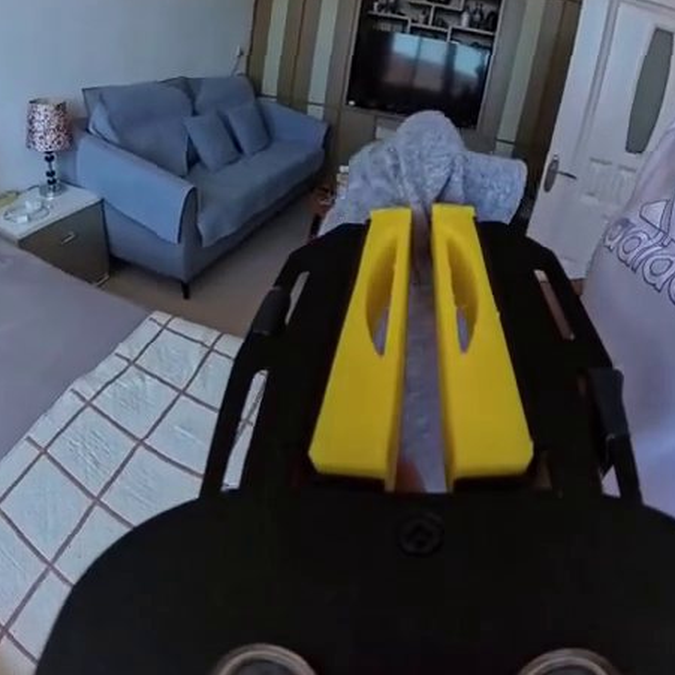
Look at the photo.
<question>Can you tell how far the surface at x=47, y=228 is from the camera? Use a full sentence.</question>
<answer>The camera sees the surface at x=47, y=228 at a depth of 1.96 m.</answer>
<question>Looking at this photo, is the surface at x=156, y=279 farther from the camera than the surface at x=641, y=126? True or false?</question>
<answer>true</answer>
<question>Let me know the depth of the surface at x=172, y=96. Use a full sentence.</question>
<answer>Seen from the camera, the surface at x=172, y=96 lies at a depth of 2.75 m.</answer>
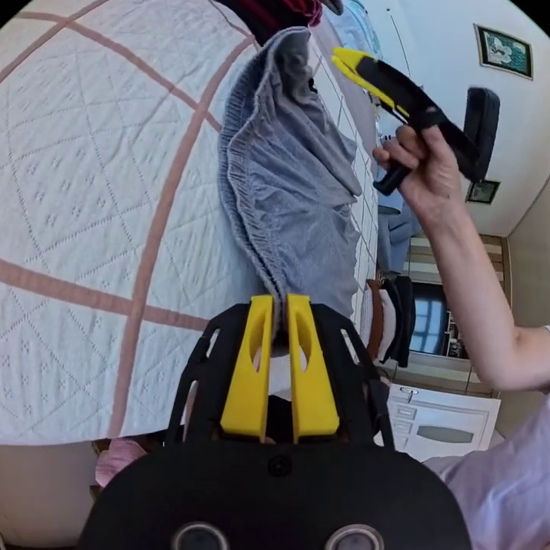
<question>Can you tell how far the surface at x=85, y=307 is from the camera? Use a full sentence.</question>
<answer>The camera sees the surface at x=85, y=307 at a depth of 0.11 m.</answer>
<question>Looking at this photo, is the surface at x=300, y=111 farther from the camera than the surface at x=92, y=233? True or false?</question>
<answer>true</answer>
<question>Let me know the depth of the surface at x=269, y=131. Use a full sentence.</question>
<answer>Seen from the camera, the surface at x=269, y=131 lies at a depth of 0.27 m.</answer>
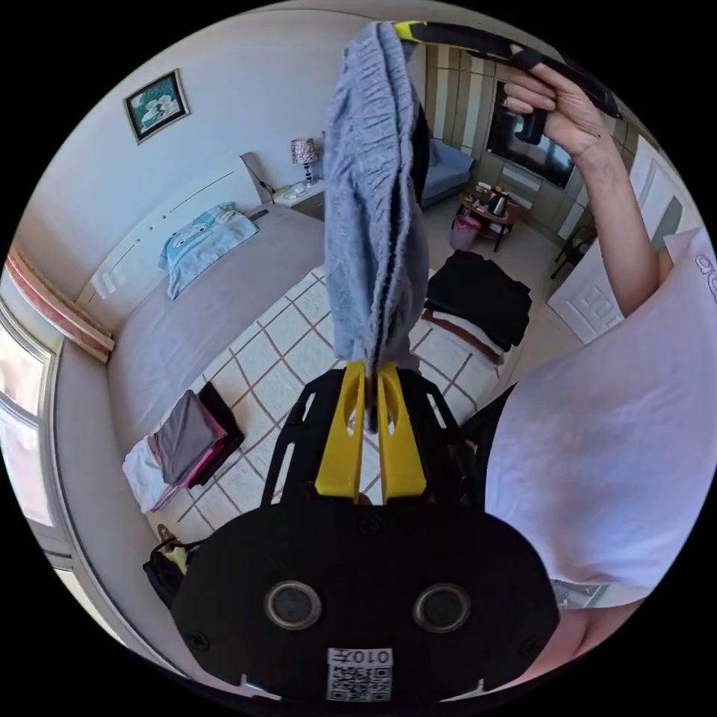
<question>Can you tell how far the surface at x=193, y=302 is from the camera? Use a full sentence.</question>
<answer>The camera sees the surface at x=193, y=302 at a depth of 1.16 m.</answer>
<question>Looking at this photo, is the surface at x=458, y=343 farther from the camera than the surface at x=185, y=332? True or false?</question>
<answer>false</answer>
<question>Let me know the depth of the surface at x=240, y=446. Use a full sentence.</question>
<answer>Seen from the camera, the surface at x=240, y=446 lies at a depth of 0.79 m.</answer>
